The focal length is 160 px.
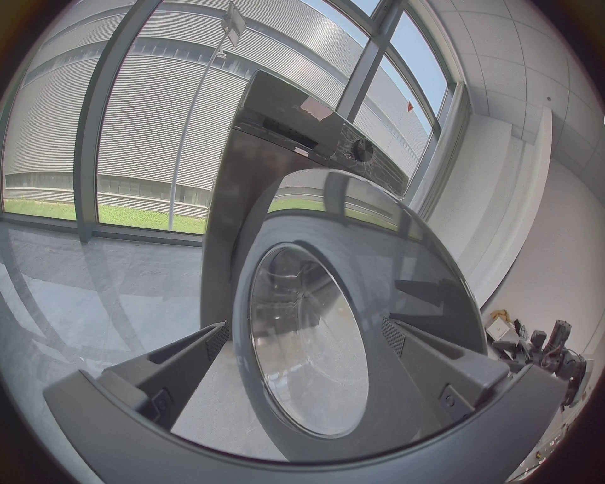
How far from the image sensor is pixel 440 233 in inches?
76.76

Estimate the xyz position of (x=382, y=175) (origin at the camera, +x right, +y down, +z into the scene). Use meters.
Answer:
(0.238, -0.195, 0.434)

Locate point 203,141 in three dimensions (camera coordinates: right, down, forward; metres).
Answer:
(-0.560, -0.567, 0.753)

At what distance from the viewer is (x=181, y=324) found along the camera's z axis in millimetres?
536

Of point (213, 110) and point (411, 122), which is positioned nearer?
point (213, 110)

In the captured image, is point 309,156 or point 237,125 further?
point 309,156

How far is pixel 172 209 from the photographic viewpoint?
2.839 ft

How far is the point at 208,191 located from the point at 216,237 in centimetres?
77.4

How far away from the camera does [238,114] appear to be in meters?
0.226

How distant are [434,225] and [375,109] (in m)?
1.875

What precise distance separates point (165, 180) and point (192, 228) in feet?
1.207

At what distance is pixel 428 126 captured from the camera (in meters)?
1.448

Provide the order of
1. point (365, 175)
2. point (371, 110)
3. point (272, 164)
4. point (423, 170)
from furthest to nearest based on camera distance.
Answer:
1. point (423, 170)
2. point (371, 110)
3. point (365, 175)
4. point (272, 164)

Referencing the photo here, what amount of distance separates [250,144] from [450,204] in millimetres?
2754

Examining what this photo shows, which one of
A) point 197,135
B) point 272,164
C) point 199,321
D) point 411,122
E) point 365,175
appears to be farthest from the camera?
point 411,122

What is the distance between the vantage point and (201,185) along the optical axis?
0.883m

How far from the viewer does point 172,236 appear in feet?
2.943

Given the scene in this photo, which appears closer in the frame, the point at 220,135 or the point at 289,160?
the point at 289,160

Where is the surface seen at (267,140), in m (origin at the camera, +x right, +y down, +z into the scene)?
(-0.063, -0.189, 0.271)

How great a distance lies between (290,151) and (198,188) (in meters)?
0.863

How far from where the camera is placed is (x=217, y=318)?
0.465m

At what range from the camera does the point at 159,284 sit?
63.0 centimetres

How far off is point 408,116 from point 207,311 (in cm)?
219.8
